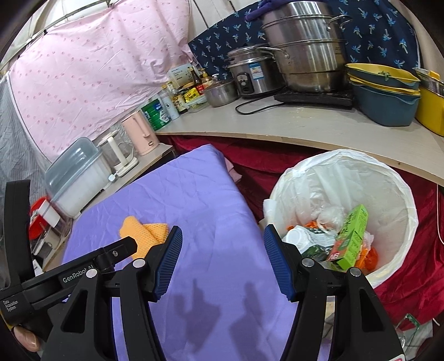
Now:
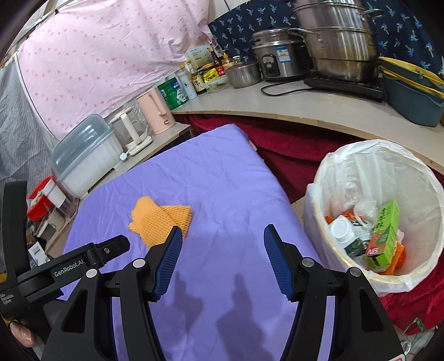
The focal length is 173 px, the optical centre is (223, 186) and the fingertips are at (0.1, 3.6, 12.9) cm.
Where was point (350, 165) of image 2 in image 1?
[311, 177]
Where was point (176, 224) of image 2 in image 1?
[156, 239]
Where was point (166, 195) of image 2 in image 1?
[149, 214]
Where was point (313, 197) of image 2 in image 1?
[267, 211]
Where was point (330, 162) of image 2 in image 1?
[288, 177]
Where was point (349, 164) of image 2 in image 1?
[310, 176]
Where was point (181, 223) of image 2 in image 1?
[160, 238]
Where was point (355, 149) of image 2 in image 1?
[314, 162]
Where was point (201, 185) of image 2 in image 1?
[177, 205]
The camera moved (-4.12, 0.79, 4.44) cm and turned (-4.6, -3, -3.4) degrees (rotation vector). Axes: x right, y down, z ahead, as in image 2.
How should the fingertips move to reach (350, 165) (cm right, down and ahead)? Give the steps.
Match in image 1: (311, 177)
Lens distortion: too large to triangulate
Depth by eye: about 24.4 cm
Right of the camera: about 22.5 cm
Down from the camera: about -3.7 cm
From the fingertips = (right, down, depth) - fingertips = (22.5, -3.7, 24.4) - (0.1, 3.6, 12.9) = (22.4, -7.3, 11.5) cm
If I closed now, would that point be between the fingertips? no
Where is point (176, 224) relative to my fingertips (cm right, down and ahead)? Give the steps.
Match in image 1: (156, 239)
Lens distortion: too large to triangulate
Depth by eye: about 26.5 cm
Right of the camera: about -7.4 cm
Down from the camera: about 6.0 cm
From the fingertips = (right, down, depth) - fingertips = (-7.4, 6.0, 26.5) - (0.1, 3.6, 12.9) = (-7.5, 2.4, 13.6) cm
If I closed now, would that point be between the fingertips? no
